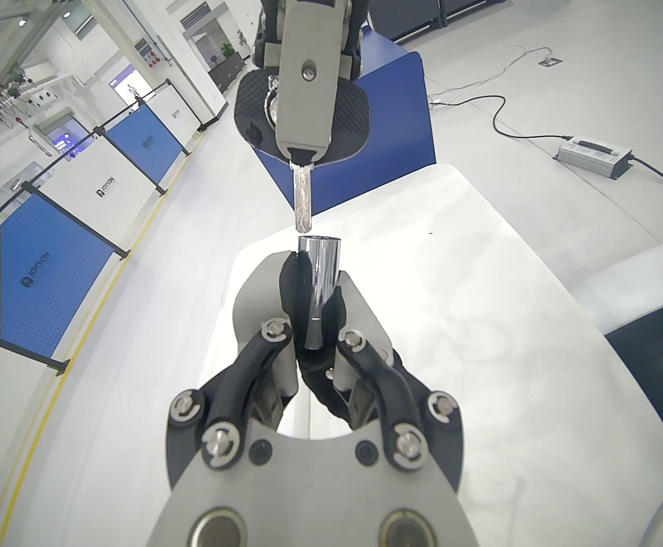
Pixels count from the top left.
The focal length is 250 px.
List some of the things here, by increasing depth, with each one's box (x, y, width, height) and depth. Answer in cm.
1. blue barrier panel: [257, 30, 179, 184], 59.0 cm
2. white barrier panel: [40, 138, 116, 108], 303.4 cm
3. blue barrier panel: [106, 105, 76, 78], 392.1 cm
4. white barrier panel: [148, 85, 52, 60], 474.1 cm

